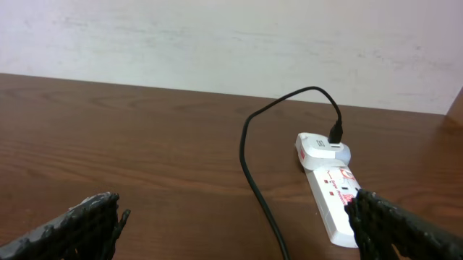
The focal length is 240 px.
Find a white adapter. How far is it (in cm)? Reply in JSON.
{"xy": [323, 156], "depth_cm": 32.9}
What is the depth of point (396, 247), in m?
0.07
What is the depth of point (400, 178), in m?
0.38
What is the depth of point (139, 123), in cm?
45.4
